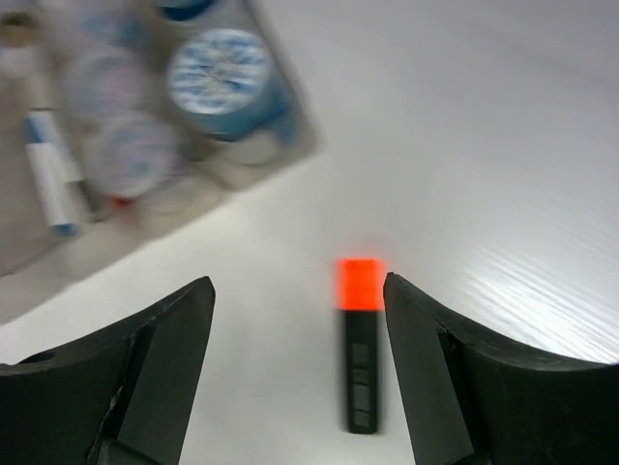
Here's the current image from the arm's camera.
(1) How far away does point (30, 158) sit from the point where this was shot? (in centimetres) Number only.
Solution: 32.3
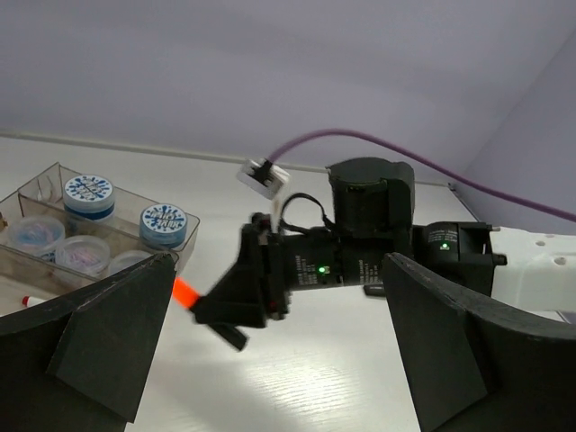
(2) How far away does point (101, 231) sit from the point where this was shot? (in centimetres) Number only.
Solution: 46.9
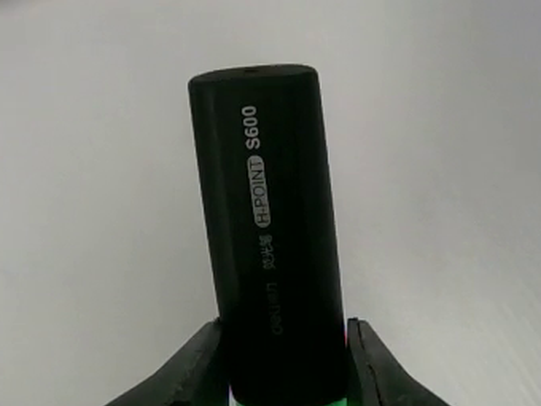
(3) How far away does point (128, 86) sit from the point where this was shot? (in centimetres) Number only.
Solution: 28.1
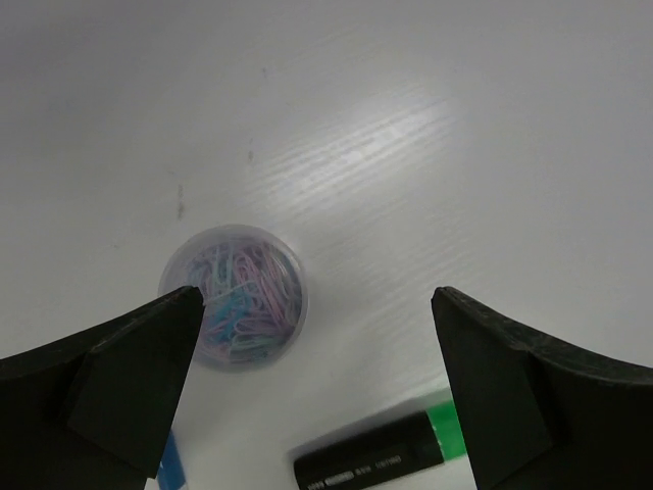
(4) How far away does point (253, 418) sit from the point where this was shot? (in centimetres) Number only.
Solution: 20.2
